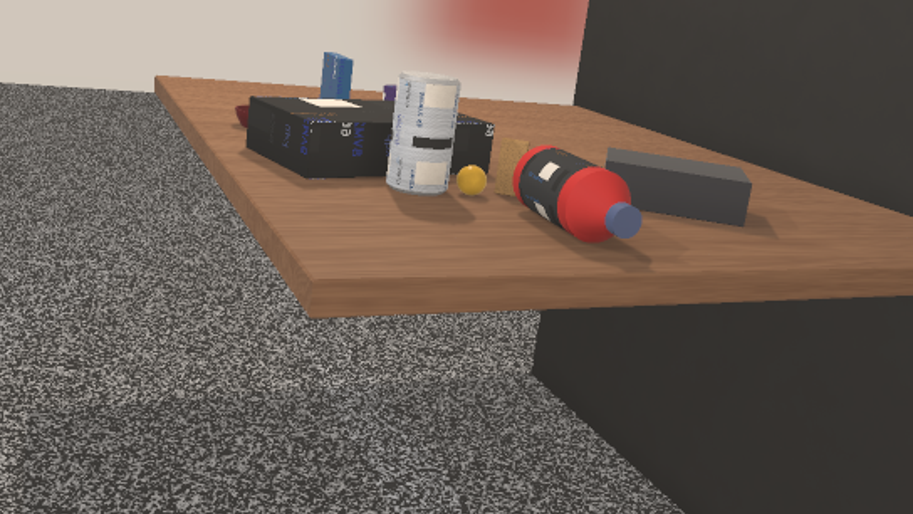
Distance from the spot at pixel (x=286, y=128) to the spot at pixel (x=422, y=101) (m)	0.17
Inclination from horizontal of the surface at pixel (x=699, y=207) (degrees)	90
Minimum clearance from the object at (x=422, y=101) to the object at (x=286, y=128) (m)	0.02
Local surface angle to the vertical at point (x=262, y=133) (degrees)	0
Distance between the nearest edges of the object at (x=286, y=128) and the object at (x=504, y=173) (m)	0.08
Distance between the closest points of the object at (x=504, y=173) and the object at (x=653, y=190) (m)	0.09
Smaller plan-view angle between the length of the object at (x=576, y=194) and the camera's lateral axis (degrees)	68
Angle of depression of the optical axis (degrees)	17
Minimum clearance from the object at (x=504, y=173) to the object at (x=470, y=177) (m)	0.02
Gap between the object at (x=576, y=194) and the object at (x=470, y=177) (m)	0.04
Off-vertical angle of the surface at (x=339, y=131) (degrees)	1
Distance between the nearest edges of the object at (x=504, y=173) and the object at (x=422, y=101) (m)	0.06
